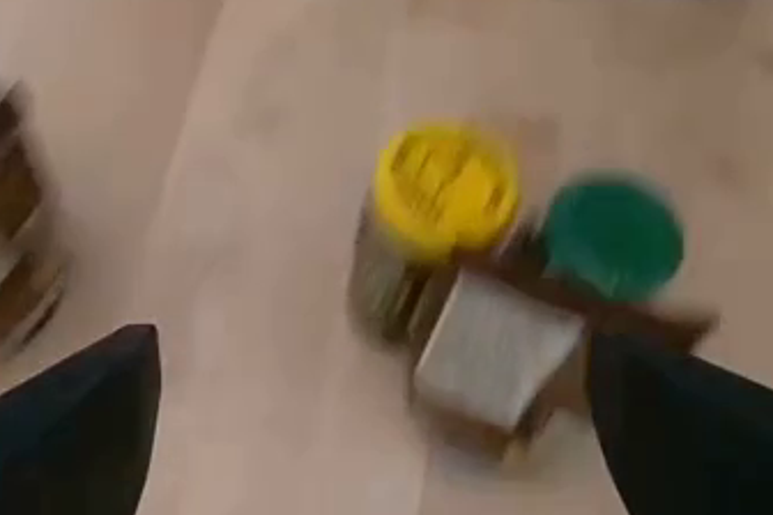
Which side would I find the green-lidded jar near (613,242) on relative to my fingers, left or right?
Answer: Right
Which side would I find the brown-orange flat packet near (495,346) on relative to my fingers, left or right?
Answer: Right
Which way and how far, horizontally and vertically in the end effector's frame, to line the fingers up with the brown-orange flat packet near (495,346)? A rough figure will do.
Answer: Right by 5 centimetres; down by 5 centimetres
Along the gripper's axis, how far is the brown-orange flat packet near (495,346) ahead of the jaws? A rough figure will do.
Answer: 11 centimetres
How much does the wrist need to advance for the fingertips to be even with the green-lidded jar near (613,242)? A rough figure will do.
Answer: 12 centimetres
